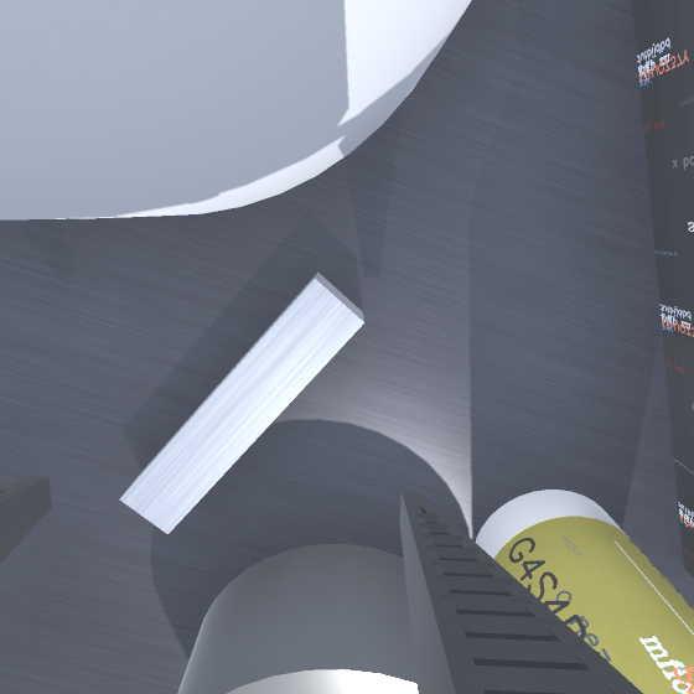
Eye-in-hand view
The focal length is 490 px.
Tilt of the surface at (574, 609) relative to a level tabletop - 90 degrees
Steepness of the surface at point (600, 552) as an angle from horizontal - 90 degrees
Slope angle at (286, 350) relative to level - 0 degrees
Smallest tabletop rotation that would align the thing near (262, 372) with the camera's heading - 44 degrees
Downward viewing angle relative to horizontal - 75 degrees
